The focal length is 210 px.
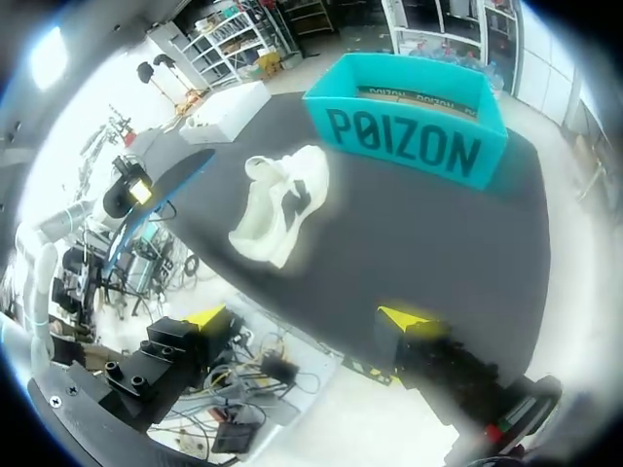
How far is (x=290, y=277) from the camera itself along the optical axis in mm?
393

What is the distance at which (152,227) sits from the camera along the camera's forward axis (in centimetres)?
192.2

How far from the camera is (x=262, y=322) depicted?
1061 millimetres

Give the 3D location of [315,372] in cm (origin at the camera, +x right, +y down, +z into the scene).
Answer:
(5.7, 68.8, 87.2)

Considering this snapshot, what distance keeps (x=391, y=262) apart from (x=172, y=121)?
68.84 inches

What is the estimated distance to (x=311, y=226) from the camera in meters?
0.42

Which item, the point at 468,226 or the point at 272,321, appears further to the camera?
the point at 272,321

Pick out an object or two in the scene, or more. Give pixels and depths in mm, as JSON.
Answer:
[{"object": "teal shoebox", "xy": [409, 136], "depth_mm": 316}, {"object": "shoe", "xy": [277, 208], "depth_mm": 353}]

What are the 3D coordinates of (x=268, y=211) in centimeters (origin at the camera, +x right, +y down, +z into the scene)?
(-6.9, -4.6, 38.3)

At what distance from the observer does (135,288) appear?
5.085ft

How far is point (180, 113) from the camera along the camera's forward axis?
3720 mm

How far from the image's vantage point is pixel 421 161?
352 mm

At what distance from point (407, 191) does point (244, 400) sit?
107.6 centimetres

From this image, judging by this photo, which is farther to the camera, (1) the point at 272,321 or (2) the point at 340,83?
(1) the point at 272,321

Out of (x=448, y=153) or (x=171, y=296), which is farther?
(x=171, y=296)

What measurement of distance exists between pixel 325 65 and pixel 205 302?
337.0cm

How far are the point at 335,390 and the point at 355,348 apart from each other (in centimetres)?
86.3

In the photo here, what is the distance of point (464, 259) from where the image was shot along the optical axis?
28.3 cm
